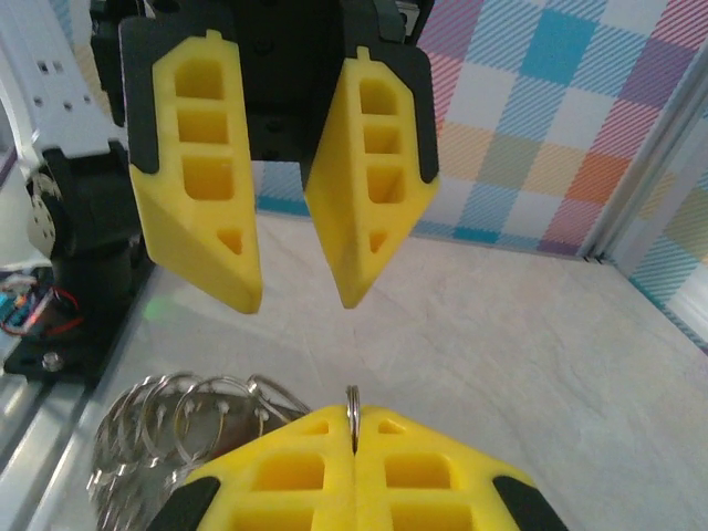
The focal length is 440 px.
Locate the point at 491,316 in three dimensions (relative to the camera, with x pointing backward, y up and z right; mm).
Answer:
(-543, -62, 179)

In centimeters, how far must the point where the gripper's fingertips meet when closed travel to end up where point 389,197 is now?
6.0

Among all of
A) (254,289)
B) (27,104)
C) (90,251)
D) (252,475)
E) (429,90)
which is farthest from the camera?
(90,251)

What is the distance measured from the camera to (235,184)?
0.321ft

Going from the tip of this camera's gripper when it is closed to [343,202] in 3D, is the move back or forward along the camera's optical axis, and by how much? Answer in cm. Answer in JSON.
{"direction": "forward", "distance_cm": 2.3}

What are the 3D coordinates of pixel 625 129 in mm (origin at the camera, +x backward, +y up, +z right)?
(-710, 226, 456)

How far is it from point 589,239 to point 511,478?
2.907 feet

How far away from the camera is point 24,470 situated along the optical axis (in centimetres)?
28.1

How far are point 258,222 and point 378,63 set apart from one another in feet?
1.748

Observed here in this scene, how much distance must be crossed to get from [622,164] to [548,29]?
0.930ft

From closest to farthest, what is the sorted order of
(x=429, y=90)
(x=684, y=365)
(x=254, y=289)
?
1. (x=254, y=289)
2. (x=429, y=90)
3. (x=684, y=365)

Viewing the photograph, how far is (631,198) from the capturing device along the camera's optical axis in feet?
2.504

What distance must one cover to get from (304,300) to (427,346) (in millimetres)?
145

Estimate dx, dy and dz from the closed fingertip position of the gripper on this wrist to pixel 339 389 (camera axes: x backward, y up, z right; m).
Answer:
(-0.301, -0.076, -0.010)

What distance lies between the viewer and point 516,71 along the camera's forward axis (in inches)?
25.10

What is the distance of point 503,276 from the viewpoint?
0.639 metres

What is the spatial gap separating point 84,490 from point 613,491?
16.07 inches

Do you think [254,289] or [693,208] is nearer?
[254,289]

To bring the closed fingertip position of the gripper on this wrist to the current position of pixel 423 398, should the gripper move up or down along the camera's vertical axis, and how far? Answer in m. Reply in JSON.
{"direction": "down", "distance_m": 0.089}

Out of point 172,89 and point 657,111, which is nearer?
point 172,89

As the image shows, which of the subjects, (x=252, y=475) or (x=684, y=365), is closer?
(x=252, y=475)

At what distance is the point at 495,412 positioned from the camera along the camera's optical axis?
41.2 cm

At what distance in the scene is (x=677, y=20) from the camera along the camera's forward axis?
24.44 inches

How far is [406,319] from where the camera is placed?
1.645ft

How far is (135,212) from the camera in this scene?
353 mm

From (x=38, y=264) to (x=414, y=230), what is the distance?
55.5 centimetres

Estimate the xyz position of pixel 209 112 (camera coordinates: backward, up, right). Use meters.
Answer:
(-0.099, 0.035, -0.032)
